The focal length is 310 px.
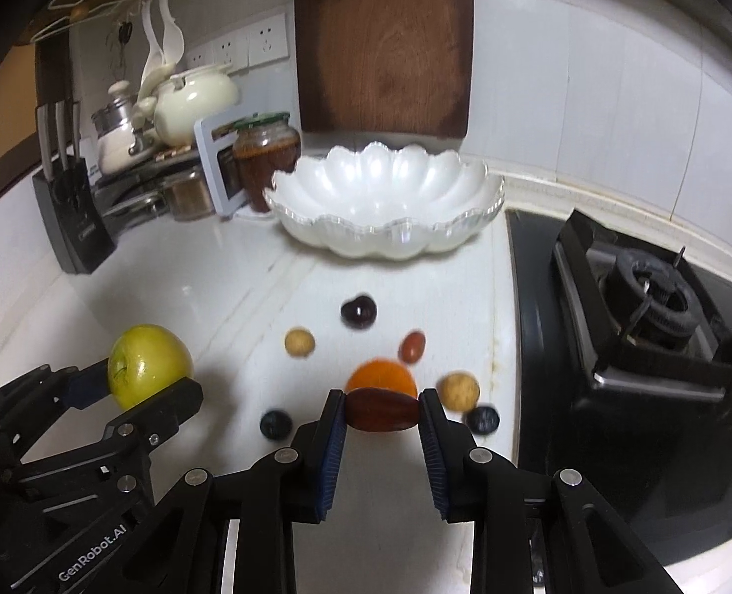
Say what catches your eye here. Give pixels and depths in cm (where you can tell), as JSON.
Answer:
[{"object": "black stove", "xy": [641, 332], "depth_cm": 19.0}, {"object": "tan longan", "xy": [299, 342], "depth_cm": 22.1}, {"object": "jar", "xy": [263, 157], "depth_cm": 37.2}, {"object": "knife block", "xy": [72, 221]}, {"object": "dark plum", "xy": [356, 313], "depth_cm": 23.9}, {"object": "wooden cutting board", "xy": [383, 48]}]

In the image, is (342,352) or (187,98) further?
(187,98)

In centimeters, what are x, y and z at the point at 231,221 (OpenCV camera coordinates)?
(-20.9, -12.0, 43.6)

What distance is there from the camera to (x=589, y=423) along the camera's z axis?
0.158 meters

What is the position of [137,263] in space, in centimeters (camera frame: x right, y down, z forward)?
(-35.8, -5.8, 38.2)

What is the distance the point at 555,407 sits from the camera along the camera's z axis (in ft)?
0.568

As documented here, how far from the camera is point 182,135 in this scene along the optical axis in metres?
0.378

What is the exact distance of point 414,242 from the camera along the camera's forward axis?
26.2 cm

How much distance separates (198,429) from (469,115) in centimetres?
47.8

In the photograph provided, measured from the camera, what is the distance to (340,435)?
0.100 meters

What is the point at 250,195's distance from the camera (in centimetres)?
42.3

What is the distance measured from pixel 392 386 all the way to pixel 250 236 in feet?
1.023

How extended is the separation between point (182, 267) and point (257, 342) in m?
0.200

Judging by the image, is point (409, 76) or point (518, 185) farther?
point (518, 185)

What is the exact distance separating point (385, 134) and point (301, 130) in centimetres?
15.7

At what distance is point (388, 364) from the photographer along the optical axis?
0.182 m

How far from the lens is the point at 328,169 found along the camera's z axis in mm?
427

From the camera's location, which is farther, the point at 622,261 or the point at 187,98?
the point at 187,98
